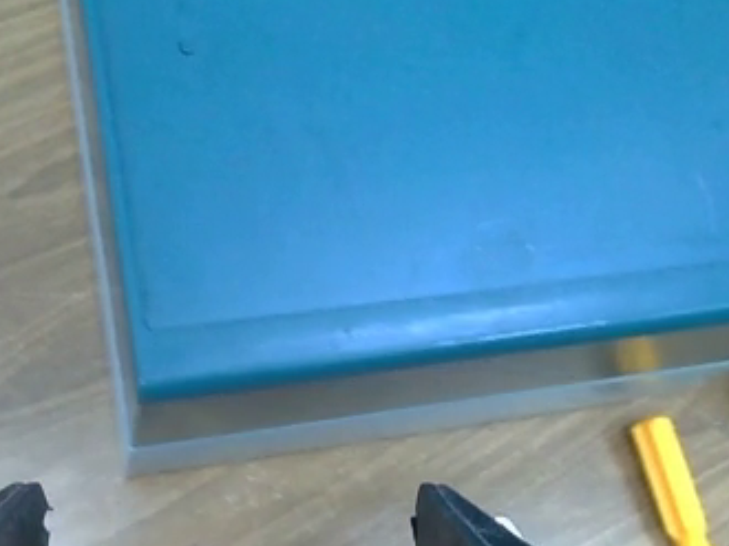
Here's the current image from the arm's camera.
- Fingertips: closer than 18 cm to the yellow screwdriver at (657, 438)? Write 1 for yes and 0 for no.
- 0
